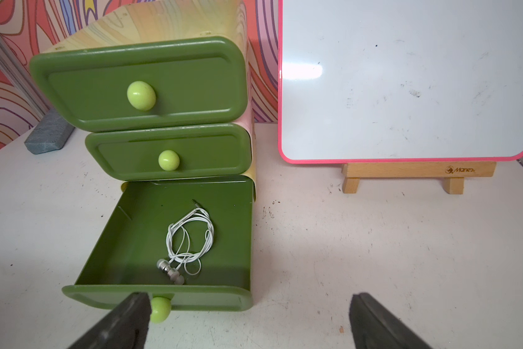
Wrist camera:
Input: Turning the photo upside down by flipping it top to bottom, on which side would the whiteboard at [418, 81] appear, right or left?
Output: Right.
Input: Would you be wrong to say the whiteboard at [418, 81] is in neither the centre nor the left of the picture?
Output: No.
